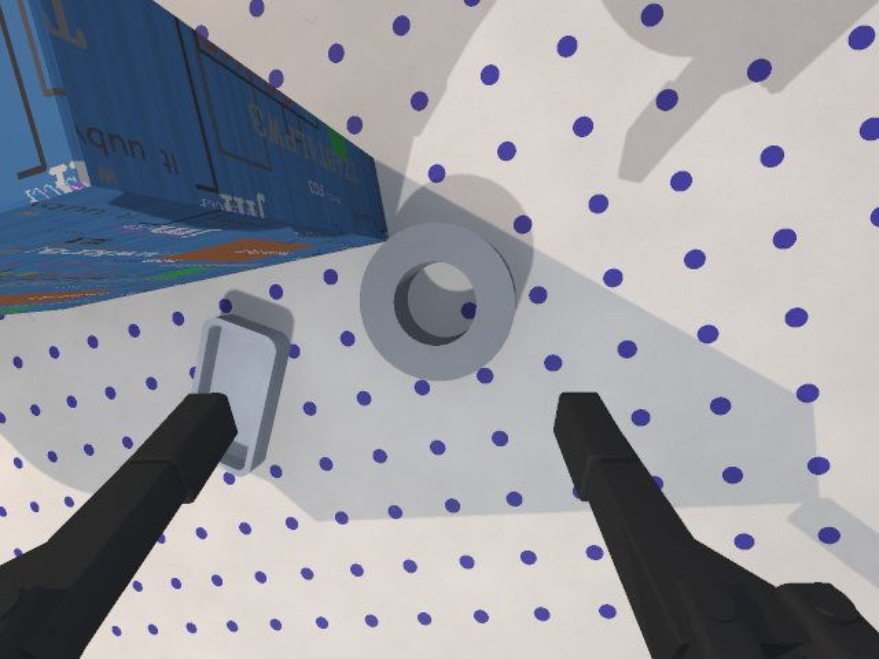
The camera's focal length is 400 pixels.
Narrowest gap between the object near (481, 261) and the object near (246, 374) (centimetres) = 4.7
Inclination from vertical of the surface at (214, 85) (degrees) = 0
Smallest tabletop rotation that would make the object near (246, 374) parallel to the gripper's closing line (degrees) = 73
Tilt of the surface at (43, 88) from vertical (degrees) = 90
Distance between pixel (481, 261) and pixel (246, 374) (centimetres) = 12.6
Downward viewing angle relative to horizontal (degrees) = 75
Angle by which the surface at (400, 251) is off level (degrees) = 0
